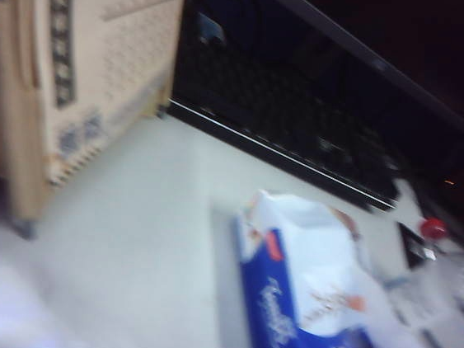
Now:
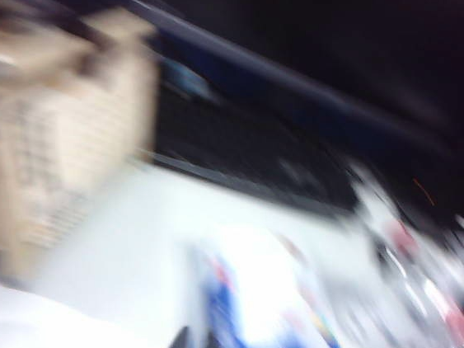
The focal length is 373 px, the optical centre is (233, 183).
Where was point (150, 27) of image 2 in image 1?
out of view
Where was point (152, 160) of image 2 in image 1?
[173, 108]
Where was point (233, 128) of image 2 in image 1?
[260, 85]
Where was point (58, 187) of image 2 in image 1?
[76, 106]
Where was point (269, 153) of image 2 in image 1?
[297, 117]
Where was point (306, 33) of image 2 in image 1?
out of view
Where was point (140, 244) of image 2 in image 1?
[161, 198]
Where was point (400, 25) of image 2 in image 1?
out of view
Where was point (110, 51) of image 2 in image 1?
out of view
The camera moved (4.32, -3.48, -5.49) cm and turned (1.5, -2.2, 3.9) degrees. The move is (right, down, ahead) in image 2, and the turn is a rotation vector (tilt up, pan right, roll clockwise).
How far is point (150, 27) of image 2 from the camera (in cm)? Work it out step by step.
Same point in image 1: out of view, so can't triangulate
Estimated depth: about 32.8 cm
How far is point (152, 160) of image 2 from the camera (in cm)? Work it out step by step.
Same point in image 1: (173, 108)
Lens distortion: small
With the camera's turn undone = (173, 108) rotated by (-1.5, 2.2, -3.9) degrees = (183, 122)
Parallax in y = 122 - 160 = -38 px
Pixels from centre = 122 - 183 = -61 px
Depth = (focal length * move down - pixels from centre * move ahead) / parallax = (373 * (-3.48) - (-61) * (-5.49)) / (-38) = (-1298.04 - 334.89) / (-38) = -1632.93 / (-38) = 43.0 cm
